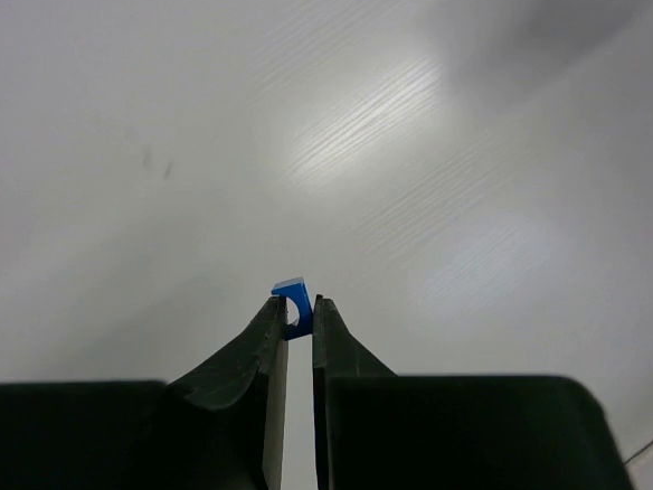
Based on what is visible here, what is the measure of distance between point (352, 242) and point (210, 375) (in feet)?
0.905

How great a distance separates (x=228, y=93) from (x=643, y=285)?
0.403 m

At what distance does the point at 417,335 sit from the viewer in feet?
1.214

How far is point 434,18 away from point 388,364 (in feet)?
0.920

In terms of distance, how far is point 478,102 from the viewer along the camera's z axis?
0.357 metres

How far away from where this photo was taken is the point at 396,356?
36.9cm

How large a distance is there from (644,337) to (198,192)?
0.423 meters

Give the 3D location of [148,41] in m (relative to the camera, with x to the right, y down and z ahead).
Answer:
(-0.127, -0.145, 0.311)

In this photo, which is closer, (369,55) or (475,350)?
(369,55)

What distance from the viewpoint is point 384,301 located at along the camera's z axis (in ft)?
1.187

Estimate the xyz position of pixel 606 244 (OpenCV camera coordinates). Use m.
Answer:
(0.251, -0.001, 0.392)

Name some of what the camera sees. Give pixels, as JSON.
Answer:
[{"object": "blue lego", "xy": [291, 301]}]

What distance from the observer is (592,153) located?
38.0cm

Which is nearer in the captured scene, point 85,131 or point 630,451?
point 85,131

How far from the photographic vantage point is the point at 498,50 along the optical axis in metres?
0.356

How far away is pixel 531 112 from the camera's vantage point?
1.202 ft

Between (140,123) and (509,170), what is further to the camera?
(509,170)

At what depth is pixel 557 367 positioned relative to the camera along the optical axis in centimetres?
39.8
